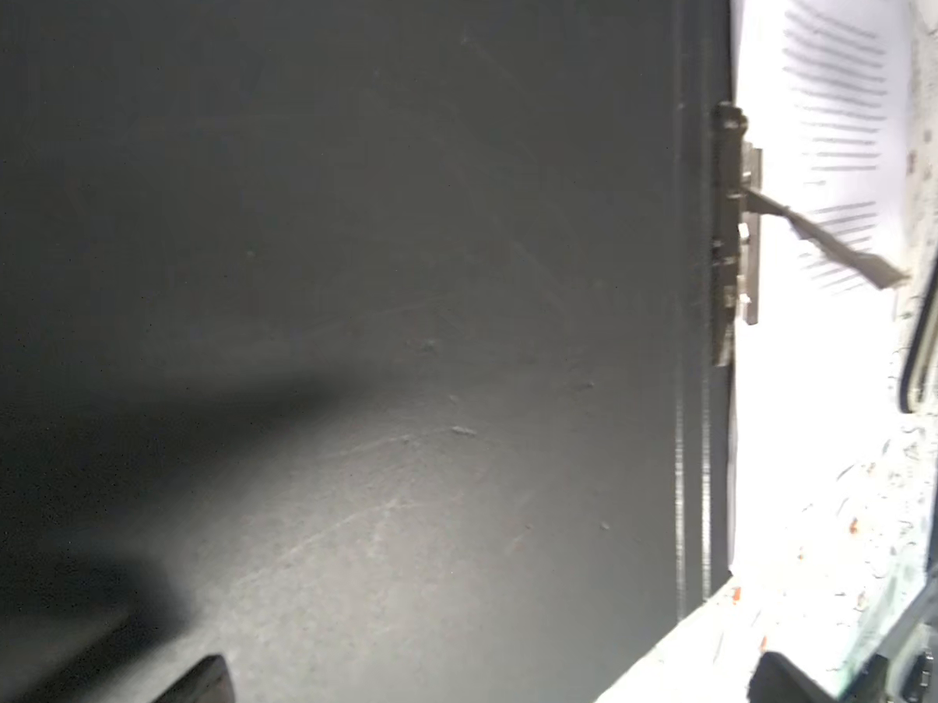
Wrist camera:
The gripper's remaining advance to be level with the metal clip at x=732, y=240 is 17cm.
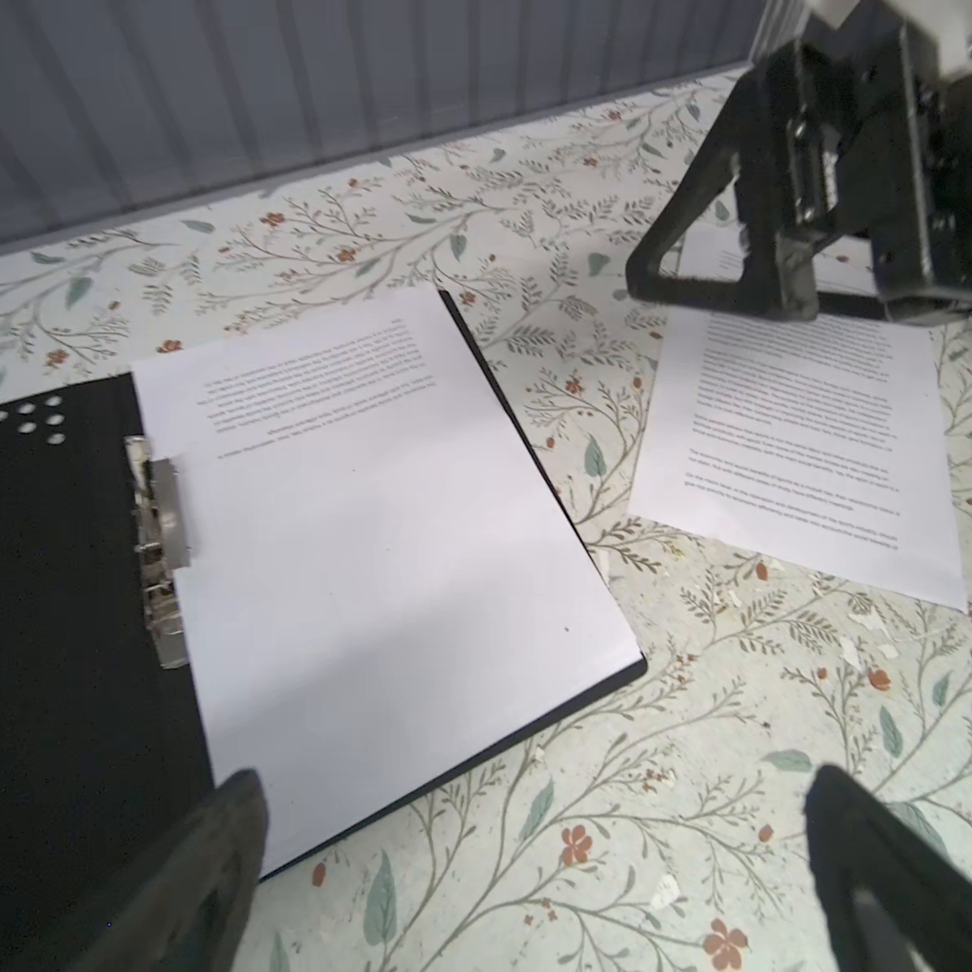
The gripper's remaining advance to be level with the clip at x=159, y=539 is 20cm.
